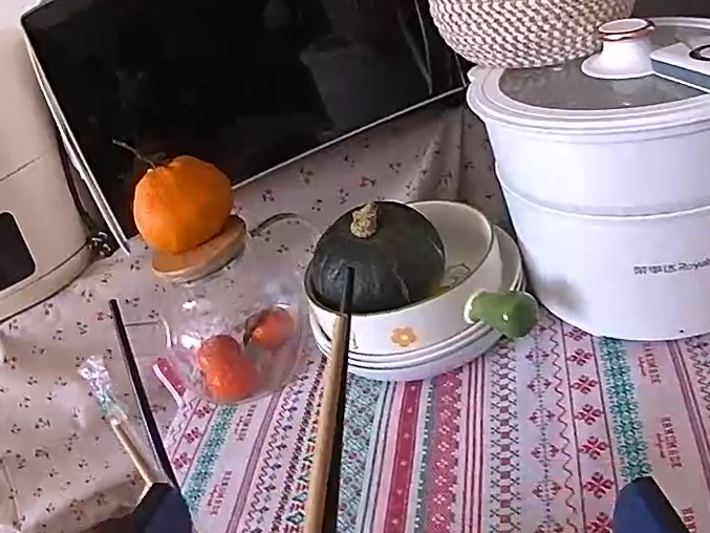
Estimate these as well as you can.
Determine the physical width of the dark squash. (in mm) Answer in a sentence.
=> To grasp the dark squash, the gripper must open about 97 mm.
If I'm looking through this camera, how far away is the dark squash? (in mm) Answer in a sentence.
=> The z-distance from the camera to the dark squash is 458 mm.
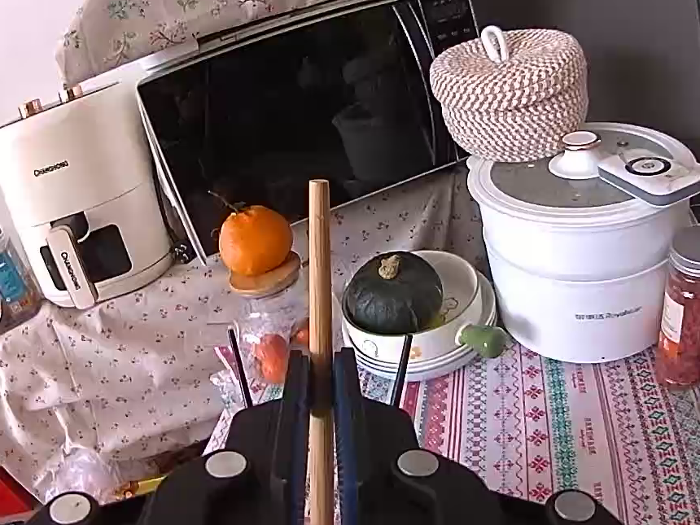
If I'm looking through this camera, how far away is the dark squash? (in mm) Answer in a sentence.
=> The z-distance from the camera to the dark squash is 495 mm.
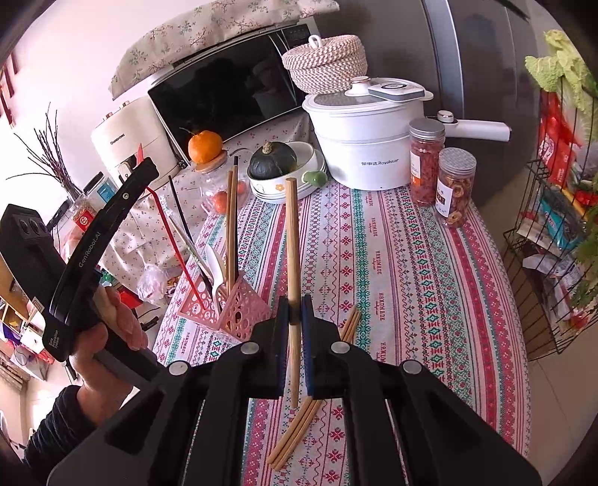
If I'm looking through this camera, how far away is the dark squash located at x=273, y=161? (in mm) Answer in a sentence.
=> The z-distance from the camera to the dark squash located at x=273, y=161 is 429 mm.
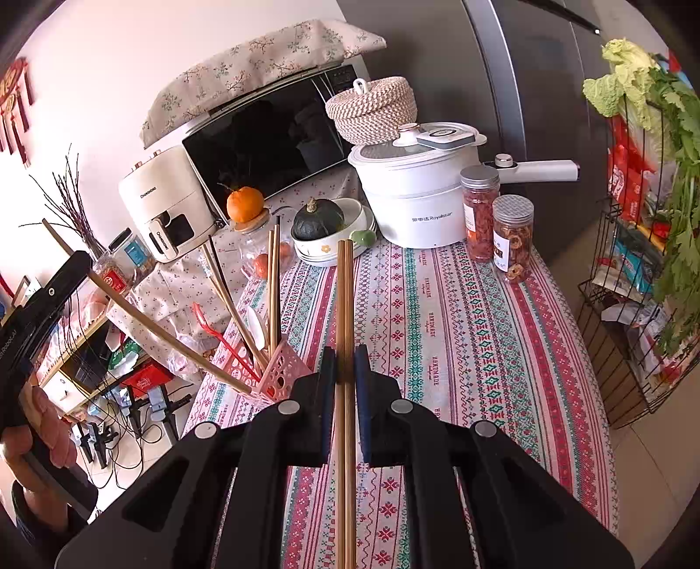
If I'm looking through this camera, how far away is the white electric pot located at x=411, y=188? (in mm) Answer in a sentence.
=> The z-distance from the camera to the white electric pot located at x=411, y=188 is 372 mm.
